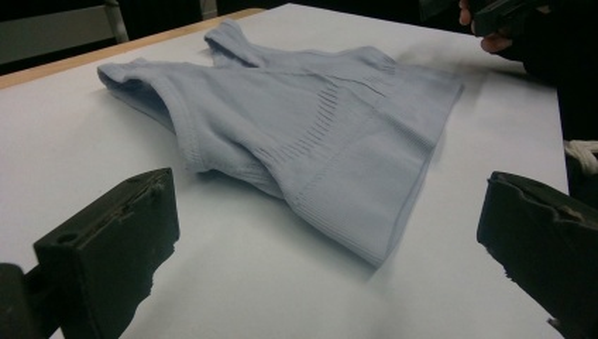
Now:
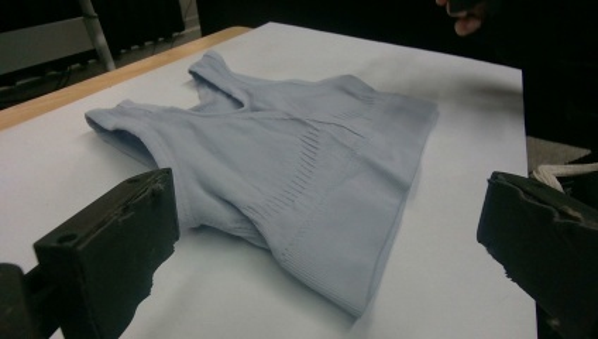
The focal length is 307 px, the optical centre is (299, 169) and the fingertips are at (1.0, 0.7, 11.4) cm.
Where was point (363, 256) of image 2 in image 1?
[384, 209]
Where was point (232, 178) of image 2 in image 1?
[244, 124]
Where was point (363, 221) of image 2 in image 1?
[383, 175]
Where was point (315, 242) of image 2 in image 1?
[331, 189]
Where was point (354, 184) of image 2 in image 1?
[374, 140]
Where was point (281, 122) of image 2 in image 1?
[298, 77]
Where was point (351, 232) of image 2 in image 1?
[371, 184]
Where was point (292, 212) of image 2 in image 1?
[308, 160]
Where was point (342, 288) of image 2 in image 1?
[360, 236]
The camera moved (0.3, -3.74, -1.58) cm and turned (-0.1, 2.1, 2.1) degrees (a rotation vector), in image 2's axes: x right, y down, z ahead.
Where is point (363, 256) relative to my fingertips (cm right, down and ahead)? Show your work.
In image 1: (384, 209)
Lens distortion: small
Corrected for the turn = (384, 209) rotated by (0.1, -2.1, -2.1) degrees = (373, 205)
Shift in y = 205 - 256 = -51 px
Pixels from centre = 205 - 169 = 36 px
Depth = (focal length × move down - pixels from centre × move ahead) / shift = (307 × (-3.74) - 36 × (-1.58)) / (-51) = (-1148.18 - (-56.88)) / (-51) = -1091.3 / (-51) = 21.4 cm
Right of the camera = (x - centre x) × depth / focal length = (363 - 299) × 21.4 / 307 = 4.5 cm
Down from the camera = (y - centre y) × depth / focal length = (256 - 169) × 21.4 / 307 = 6.1 cm
Offset = (right, down, depth) - fingertips = (4.5, 6.1, 21.4) - (1.0, 0.7, 11.4) = (3.5, 5.4, 10.0) cm
Is that point where the fingertips would close? no
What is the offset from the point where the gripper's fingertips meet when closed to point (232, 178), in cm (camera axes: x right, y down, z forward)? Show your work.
In image 1: (244, 124)
Lens distortion: small
Corrected for the turn = (244, 124) rotated by (0.1, -2.1, -2.1) degrees = (231, 125)
Shift in y = 125 - 178 = -53 px
Pixels from centre = 125 - 169 = -44 px
Depth = (focal length × move down - pixels from centre × move ahead) / shift = (307 × (-3.74) - (-44) × (-1.58)) / (-53) = (-1148.18 - 69.52) / (-53) = -1217.7 / (-53) = 23.0 cm
Right of the camera = (x - centre x) × depth / focal length = (232 - 299) × 23.0 / 307 = -5.0 cm
Down from the camera = (y - centre y) × depth / focal length = (178 - 169) × 23.0 / 307 = 0.7 cm
Offset = (right, down, depth) - fingertips = (-5.0, 0.7, 23.0) - (1.0, 0.7, 11.4) = (-6.0, 0.0, 11.6) cm
Is that point where the fingertips would close? no
